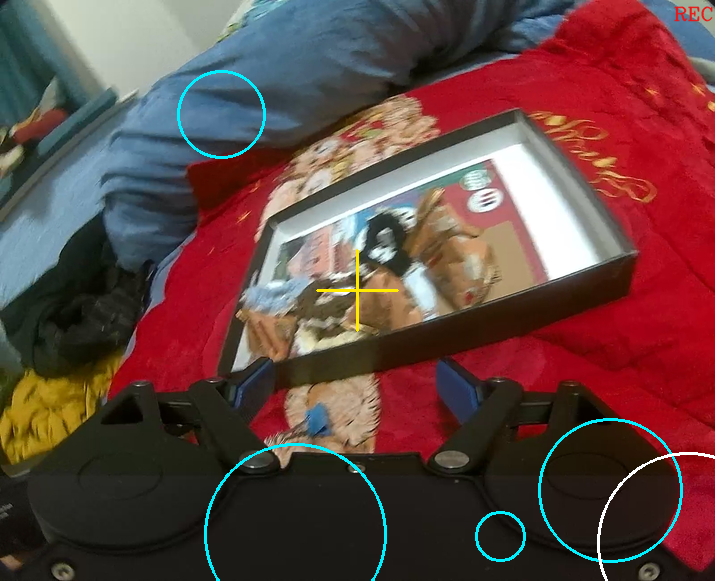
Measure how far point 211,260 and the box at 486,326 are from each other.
about 44.8 cm
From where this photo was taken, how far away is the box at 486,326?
about 18.2 cm
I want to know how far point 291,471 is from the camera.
about 5.5 cm
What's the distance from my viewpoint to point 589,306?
about 16.2 cm
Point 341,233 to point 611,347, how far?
about 27.6 cm
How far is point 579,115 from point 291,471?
about 40.5 cm
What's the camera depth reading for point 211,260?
about 50.1 cm
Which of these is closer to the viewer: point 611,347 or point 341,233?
point 611,347
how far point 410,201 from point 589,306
about 20.6 cm
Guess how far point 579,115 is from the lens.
about 27.3 cm
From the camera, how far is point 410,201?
about 32.3 cm
